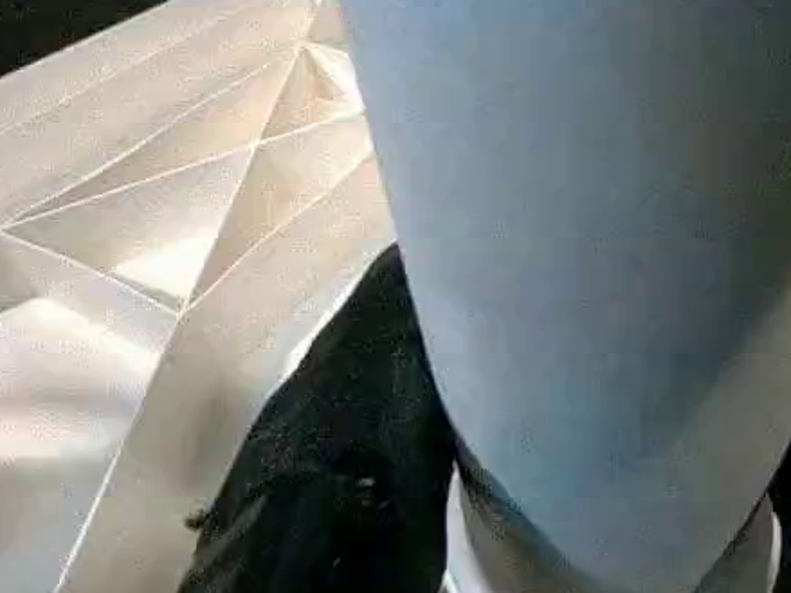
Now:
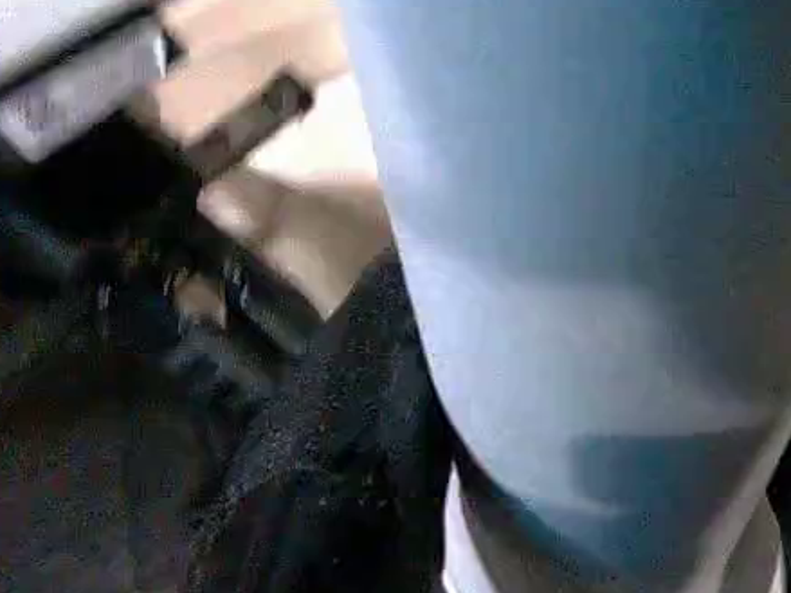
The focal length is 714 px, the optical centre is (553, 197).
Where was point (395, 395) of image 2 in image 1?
on the gripper
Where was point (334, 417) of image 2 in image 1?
on the gripper
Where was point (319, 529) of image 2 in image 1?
on the gripper
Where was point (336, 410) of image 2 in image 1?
on the gripper
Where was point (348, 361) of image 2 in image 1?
on the gripper
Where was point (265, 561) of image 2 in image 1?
on the gripper
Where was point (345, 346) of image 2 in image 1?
on the gripper
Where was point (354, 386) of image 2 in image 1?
on the gripper
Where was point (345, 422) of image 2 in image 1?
on the gripper
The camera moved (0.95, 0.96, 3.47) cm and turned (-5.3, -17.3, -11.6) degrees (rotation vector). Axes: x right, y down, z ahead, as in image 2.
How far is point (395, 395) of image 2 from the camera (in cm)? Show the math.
Match in image 1: it moves with the camera, so can't triangulate
Estimated depth ≈ 7.3 cm
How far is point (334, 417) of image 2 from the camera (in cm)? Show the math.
Match in image 1: it moves with the camera, so can't triangulate
Estimated depth ≈ 6.9 cm
